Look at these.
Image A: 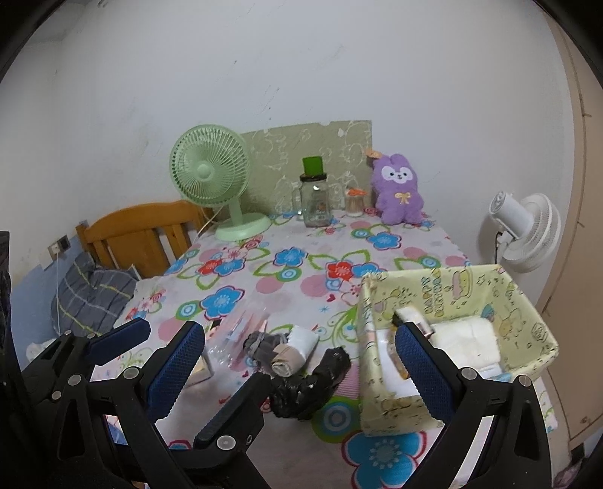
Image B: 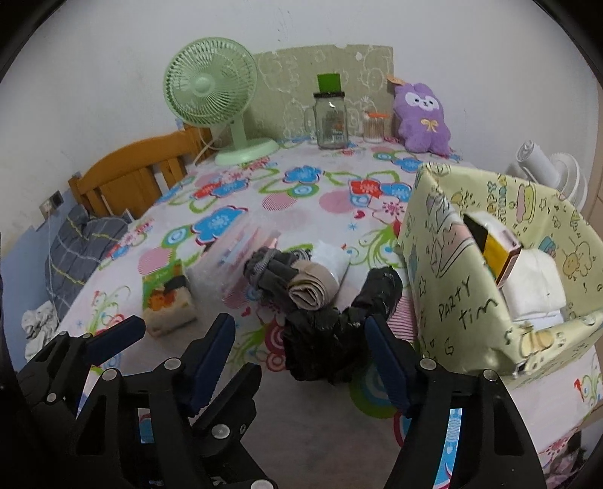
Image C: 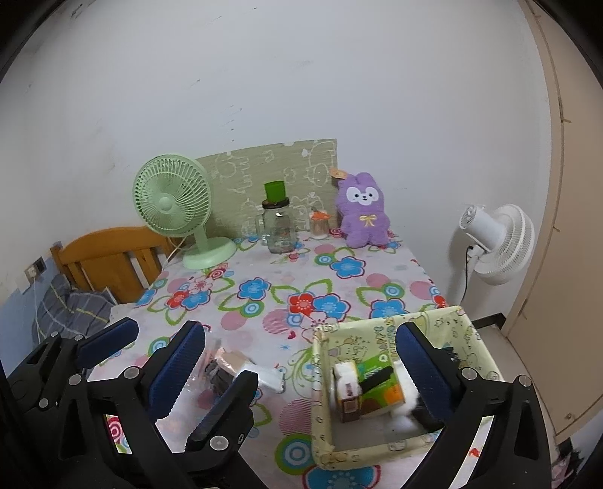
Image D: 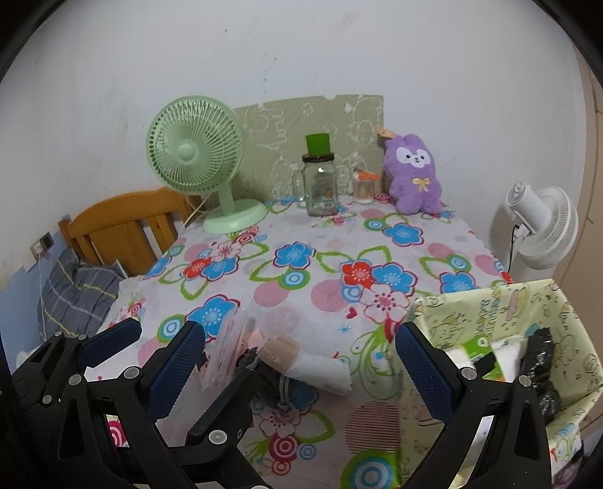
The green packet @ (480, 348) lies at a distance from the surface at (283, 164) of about 0.599 metres.
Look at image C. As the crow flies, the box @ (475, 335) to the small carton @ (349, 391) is 0.159 metres.
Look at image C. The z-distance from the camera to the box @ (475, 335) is 0.199 metres.
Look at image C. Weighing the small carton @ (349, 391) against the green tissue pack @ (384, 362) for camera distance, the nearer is the small carton.
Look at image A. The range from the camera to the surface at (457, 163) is 0.589 metres.
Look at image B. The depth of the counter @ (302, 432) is 0.117 metres.
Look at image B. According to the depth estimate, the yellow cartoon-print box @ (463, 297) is 0.083 metres from the camera.
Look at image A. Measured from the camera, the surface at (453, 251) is 0.433 metres away.
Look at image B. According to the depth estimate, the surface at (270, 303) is 0.198 metres from the camera.
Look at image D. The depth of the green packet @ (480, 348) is 0.154 metres.
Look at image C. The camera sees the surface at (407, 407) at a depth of 0.210 metres.
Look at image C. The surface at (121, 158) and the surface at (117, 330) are 0.813 metres apart.
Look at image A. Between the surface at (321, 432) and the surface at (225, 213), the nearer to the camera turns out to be the surface at (321, 432).
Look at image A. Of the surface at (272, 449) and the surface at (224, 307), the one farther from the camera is the surface at (224, 307).
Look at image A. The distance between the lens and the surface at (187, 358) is 0.087 metres.
